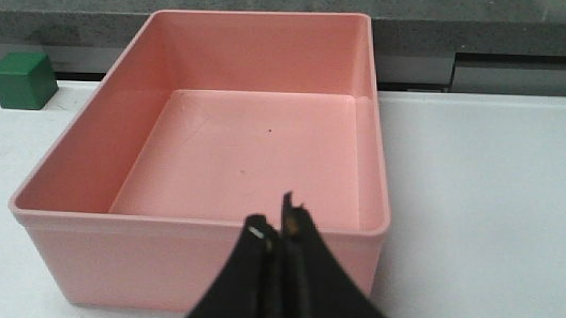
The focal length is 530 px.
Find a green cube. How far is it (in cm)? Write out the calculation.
Position in the image: (23, 78)
Edges: (14, 52), (33, 109)
Size in pixels = sqrt((33 - 14)^2 + (109 - 52)^2) = 60 px
Real size: about 7.2 cm
Distance = focal length * real size / size in pixels = 530 * 7.2 / 60 = 63.6 cm
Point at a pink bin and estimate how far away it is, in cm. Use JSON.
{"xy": [225, 110], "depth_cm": 60.2}
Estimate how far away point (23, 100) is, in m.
0.617
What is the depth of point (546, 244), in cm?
43.6
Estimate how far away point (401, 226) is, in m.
0.456
